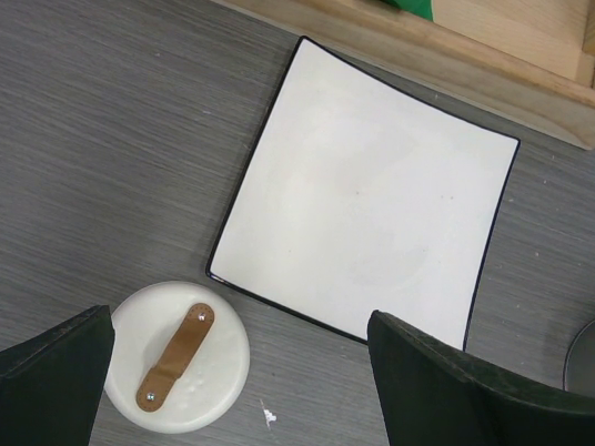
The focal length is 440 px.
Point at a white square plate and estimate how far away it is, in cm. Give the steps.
Location: (364, 205)
Opposite edges: (251, 156), (484, 251)
Span in the image = √((484 - 251)² + (251 - 156)²) = 252 px
Actual span ≈ 21.0 cm
Depth = focal length × actual span / span in the image = 440 × 21.0 / 252 = 36.7 cm
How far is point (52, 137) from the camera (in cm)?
32.9
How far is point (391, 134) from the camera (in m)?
0.366
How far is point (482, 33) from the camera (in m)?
0.405
